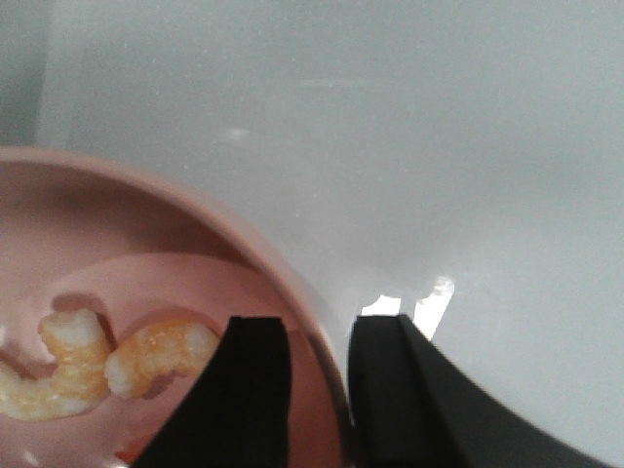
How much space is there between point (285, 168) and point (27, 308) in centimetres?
9.2

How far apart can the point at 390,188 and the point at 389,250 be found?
0.020m

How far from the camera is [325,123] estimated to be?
5.69 inches

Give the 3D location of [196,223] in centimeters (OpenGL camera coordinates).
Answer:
(-3.4, 0.0, -14.5)

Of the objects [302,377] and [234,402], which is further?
[302,377]

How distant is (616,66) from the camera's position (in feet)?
0.442

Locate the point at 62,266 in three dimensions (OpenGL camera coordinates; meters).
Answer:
(-0.076, -0.014, -0.149)

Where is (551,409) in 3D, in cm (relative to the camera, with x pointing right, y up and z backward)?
(8.1, -6.3, -16.2)

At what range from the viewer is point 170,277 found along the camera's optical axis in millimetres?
151

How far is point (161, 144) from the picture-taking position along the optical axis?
149 millimetres

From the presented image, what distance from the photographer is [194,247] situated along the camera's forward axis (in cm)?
14.8

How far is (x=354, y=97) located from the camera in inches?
5.60

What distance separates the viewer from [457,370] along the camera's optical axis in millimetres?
88

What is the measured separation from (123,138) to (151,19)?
3.6 centimetres

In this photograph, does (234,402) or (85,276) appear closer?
(234,402)

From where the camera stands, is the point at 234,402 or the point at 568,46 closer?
the point at 234,402

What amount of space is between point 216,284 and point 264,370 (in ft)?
0.216

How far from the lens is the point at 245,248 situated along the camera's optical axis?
149mm

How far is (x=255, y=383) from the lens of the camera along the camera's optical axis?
0.278 feet

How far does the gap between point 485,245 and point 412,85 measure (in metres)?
0.054

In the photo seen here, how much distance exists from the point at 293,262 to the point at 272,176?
2.9cm
